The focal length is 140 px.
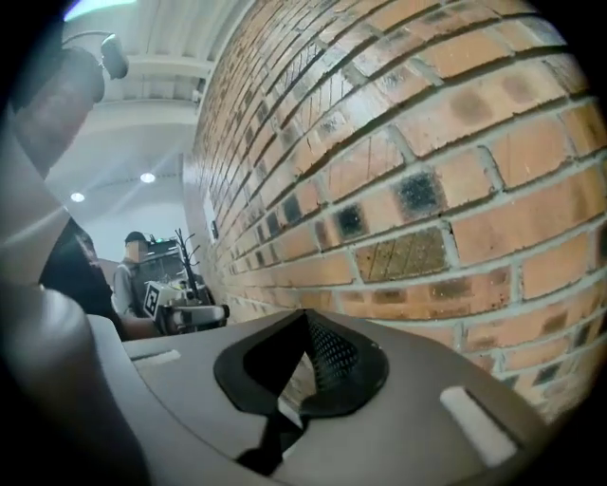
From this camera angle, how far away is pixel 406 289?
0.495 ft

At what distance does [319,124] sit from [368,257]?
0.683 feet

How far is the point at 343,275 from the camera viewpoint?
21.4 cm

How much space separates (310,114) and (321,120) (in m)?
0.028

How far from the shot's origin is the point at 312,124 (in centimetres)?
18.9

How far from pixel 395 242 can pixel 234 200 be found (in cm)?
48.9

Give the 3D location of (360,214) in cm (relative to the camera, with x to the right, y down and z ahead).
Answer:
(7.3, -3.4, 17.5)

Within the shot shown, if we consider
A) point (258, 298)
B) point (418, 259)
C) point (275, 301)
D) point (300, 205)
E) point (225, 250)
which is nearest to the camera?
point (418, 259)

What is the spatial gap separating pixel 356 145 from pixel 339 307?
0.249 m

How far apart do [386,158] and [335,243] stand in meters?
0.133

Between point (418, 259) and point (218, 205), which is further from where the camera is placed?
point (218, 205)

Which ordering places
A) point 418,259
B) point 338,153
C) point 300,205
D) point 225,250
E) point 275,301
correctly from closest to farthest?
point 418,259, point 338,153, point 300,205, point 275,301, point 225,250

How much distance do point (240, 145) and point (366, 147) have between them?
0.384m

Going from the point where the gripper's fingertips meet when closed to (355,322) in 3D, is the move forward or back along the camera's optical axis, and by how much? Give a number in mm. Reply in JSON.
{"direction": "back", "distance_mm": 23}

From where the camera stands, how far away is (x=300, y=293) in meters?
0.305

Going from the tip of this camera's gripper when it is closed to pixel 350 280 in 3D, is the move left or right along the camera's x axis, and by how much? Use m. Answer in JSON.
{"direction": "right", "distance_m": 0.077}

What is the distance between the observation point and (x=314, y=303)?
277mm

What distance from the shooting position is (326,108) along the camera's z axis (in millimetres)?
165

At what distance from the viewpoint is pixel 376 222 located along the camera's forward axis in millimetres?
164

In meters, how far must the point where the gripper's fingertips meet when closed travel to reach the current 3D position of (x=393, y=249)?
0.131

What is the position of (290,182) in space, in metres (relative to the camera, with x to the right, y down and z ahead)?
(-0.025, -0.106, 0.251)

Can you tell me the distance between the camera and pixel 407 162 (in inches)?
4.83

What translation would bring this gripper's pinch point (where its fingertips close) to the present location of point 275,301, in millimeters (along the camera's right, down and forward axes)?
(-79, 128, 295)

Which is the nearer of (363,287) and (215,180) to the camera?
(363,287)

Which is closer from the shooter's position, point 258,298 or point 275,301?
point 275,301

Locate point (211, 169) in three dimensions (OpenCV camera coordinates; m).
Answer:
(-0.504, -0.383, 0.645)

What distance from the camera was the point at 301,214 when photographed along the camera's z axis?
0.250 metres
